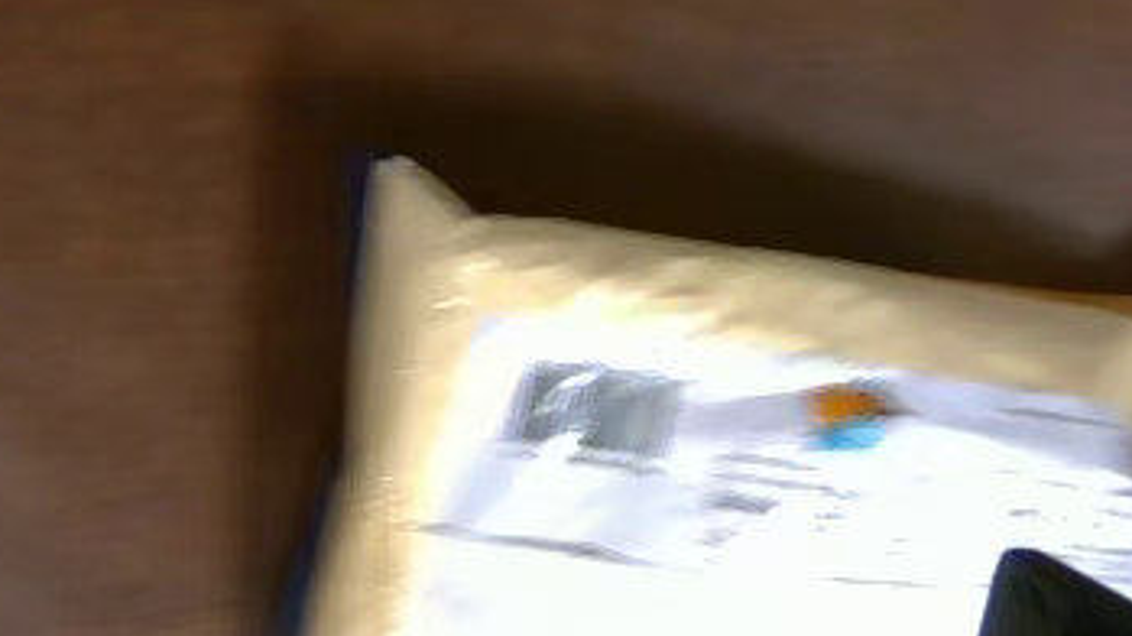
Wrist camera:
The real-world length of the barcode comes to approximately 2.6 centimetres.
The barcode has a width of 1.4 centimetres.
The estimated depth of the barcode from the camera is 17.3 centimetres.
